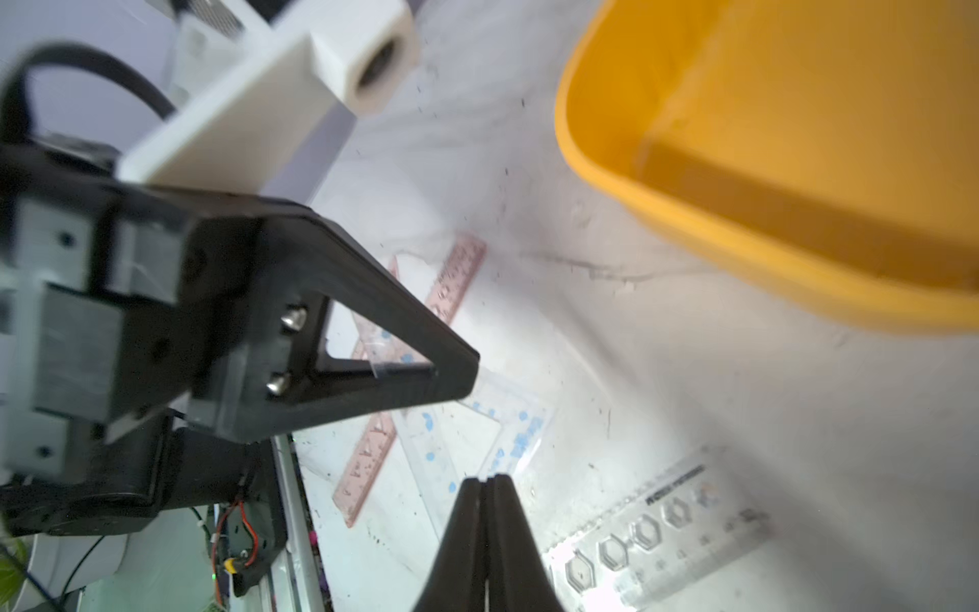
Is the fingertip distance to the pink stencil ruler at (464, 262) shorter than 40 cm? Format: JSON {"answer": true}
What is the Euclidean distance from the gripper fingertips to the yellow plastic tub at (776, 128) in centimeters? Format: JSON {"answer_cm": 18.5}
